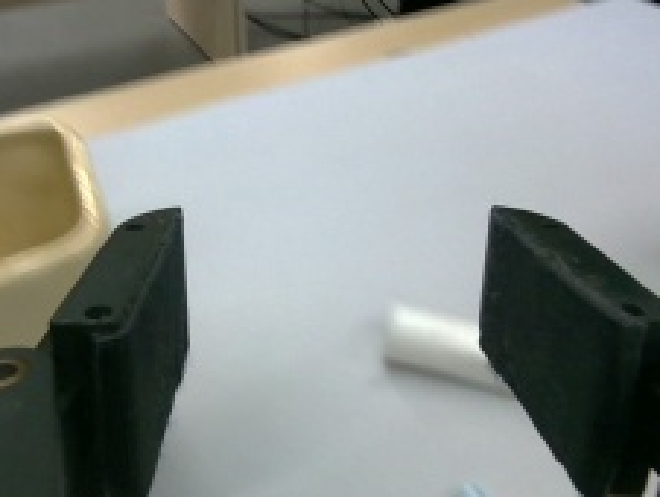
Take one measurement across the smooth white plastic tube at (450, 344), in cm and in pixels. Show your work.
Actual size ~ 2.5 cm
Edges: (442, 376), (457, 320)
Size in the image = sqrt((457 - 442)**2 + (376 - 320)**2) = 58 px
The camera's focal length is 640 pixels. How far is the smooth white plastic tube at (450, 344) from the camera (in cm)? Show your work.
Depth = focal length * actual size / size in the image = 640 * 2.5 / 58 = 27.6 cm
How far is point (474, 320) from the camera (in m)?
0.303
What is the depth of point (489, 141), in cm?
42.6
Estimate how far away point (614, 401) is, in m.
0.072
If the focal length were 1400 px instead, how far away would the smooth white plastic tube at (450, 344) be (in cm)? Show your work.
Depth = focal length * actual size / size in the image = 1400 * 2.5 / 58 = 60.3 cm
